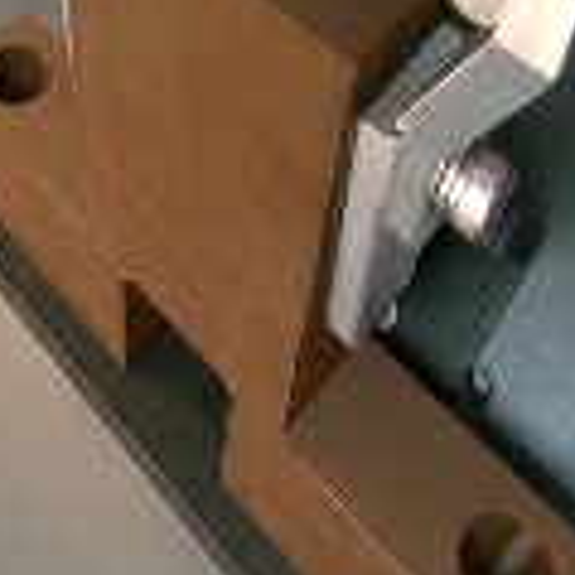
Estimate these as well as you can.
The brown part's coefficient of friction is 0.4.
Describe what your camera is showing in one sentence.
It is a close-up of a brown machined part with a notch in its lower edge, next to a silvery metal bracket with a bolt and some dark greenish-grey surfaces.
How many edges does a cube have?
12 edges
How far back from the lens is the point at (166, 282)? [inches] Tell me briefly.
Looking through the camera, the point at (166, 282) is about 6.3 inches away.
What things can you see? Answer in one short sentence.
I can see a brown block with holes and a notch, a grey metal bracket, a shiny screw and a dark plate.
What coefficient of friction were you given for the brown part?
0.4
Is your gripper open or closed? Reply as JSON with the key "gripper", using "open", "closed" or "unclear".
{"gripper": "unclear"}
